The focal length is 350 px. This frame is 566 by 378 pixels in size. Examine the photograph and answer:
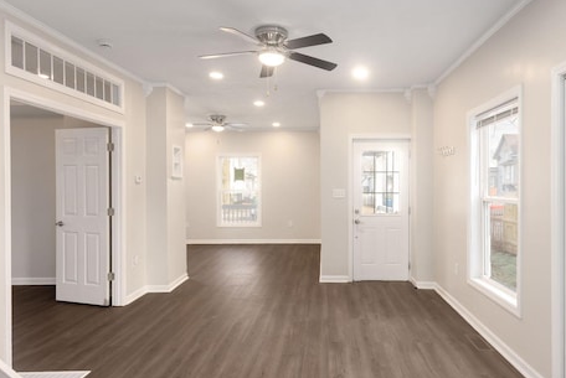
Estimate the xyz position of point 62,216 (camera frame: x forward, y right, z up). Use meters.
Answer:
(4.69, -2.68, -0.34)

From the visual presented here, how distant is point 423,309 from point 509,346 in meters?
1.27

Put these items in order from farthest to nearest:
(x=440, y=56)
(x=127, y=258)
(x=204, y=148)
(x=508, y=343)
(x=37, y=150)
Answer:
(x=204, y=148) → (x=37, y=150) → (x=127, y=258) → (x=440, y=56) → (x=508, y=343)

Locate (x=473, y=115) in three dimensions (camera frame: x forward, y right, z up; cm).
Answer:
(345, 197, 75)

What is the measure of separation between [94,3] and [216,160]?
6372 mm

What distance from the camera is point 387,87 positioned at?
16.1 feet

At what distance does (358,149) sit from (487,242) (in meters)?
2.30

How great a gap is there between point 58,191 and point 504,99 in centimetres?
503

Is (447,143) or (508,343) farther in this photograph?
(447,143)

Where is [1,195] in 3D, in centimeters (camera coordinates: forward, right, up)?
(290, -208, -5)

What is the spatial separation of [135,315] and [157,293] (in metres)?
0.84

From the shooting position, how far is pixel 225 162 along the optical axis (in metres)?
9.30

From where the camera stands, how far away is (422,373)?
2.58m

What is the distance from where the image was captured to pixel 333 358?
2.91m

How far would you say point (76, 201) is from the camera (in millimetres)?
4628

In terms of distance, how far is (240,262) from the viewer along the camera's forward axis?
22.9 feet

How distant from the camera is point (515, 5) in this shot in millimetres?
2573

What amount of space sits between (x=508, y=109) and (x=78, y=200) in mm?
4817

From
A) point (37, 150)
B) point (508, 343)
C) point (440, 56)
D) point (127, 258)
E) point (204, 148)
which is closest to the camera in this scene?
point (508, 343)

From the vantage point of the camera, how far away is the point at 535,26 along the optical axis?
2.38 metres

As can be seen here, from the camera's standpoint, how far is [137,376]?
282 centimetres

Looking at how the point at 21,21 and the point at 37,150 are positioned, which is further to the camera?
the point at 37,150

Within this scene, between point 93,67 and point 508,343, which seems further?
point 93,67
